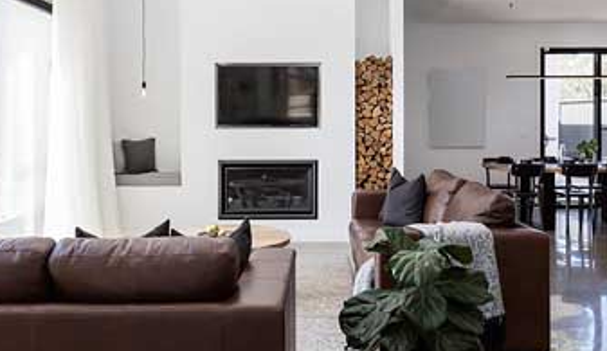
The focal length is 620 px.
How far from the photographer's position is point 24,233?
17.8 ft

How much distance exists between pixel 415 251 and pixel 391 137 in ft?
13.4

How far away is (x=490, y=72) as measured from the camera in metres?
8.75

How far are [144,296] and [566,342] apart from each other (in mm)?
2572

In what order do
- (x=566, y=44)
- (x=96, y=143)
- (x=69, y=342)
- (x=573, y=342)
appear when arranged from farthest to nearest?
(x=566, y=44) > (x=96, y=143) > (x=573, y=342) > (x=69, y=342)

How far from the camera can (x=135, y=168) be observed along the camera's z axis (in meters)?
6.68

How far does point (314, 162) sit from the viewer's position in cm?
634

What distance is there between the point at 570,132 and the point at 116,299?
8268mm

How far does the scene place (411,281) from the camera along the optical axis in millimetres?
2338

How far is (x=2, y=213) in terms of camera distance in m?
5.01

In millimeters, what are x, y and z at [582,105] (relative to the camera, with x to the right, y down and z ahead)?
(4075, -1034, 8816)

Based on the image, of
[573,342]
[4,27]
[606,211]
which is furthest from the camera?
[606,211]

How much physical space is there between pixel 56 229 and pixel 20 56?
151 centimetres

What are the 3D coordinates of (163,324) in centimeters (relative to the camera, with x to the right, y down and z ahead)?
(-43, 45, 193)

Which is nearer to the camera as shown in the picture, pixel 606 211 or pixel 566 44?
pixel 606 211

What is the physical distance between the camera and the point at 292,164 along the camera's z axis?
6.35 meters

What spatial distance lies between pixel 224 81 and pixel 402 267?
4.33 m

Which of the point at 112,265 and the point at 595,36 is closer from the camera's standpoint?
the point at 112,265

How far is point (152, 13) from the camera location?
22.9 ft

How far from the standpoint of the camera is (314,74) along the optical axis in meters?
6.27

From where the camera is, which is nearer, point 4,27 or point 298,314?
point 298,314

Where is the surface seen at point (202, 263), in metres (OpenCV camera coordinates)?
(-0.32, 0.28, 2.00)

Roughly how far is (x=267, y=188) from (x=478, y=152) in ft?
12.5
